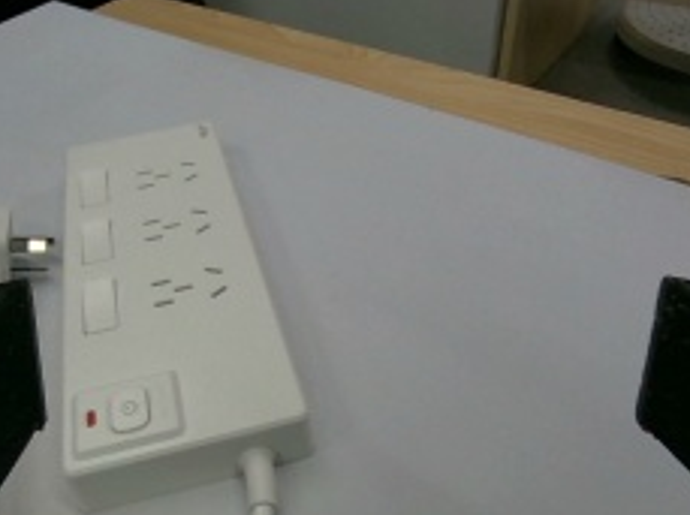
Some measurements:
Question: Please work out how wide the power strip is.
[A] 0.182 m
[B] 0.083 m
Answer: B

